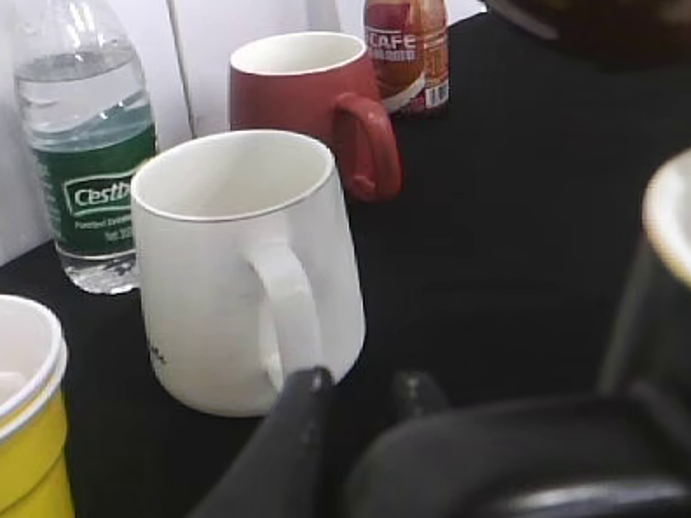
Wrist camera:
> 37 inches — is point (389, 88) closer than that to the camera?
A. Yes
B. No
A.
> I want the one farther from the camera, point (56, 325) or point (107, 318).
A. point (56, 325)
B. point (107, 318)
B.
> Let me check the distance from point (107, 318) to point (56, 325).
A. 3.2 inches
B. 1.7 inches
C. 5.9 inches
C.
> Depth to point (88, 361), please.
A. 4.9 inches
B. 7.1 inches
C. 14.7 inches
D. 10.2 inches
C.
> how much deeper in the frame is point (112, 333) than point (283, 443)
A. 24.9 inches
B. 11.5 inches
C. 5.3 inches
B.
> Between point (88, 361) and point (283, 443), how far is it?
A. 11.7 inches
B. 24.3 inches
A.
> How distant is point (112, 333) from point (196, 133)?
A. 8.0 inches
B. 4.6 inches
A.
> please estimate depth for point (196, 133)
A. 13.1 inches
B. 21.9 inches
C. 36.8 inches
B.
